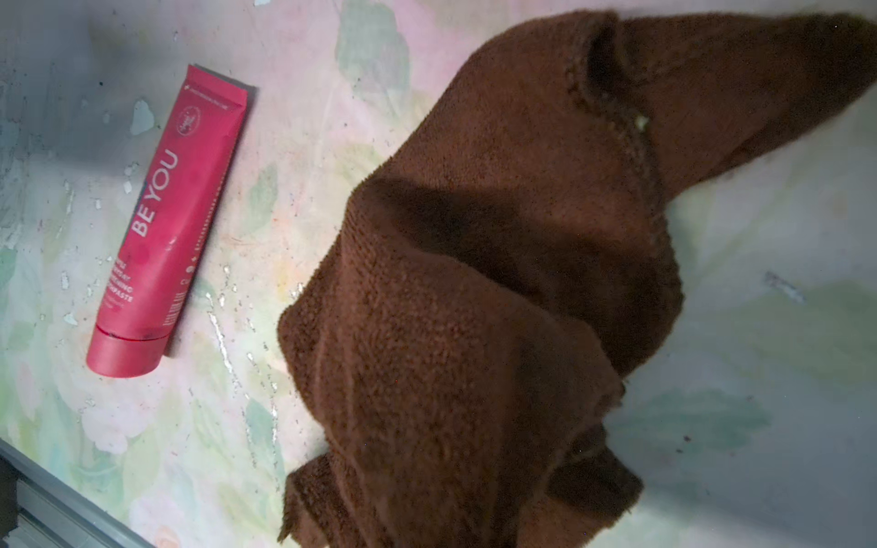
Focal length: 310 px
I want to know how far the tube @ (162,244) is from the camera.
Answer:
It's 154 mm away.
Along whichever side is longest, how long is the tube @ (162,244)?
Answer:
Maybe 154 mm.
